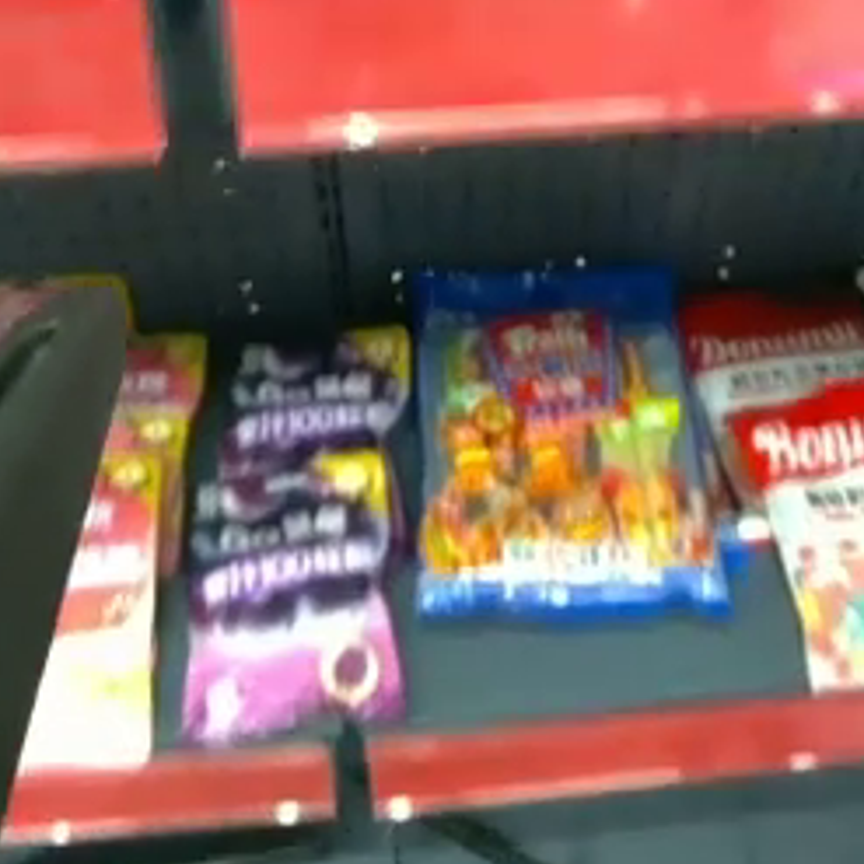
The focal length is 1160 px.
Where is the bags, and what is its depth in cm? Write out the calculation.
Pixel: (561, 480)
Opposite edges: (421, 444), (704, 444)
Size in the image = 704 - 421 = 283 px
Physical size: about 15.6 cm
Distance from the camera = focal length * physical size / size in the image = 1160 * 15.6 / 283 = 63.9 cm
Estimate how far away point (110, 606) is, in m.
0.578
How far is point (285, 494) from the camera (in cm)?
63.4
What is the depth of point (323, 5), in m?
0.259
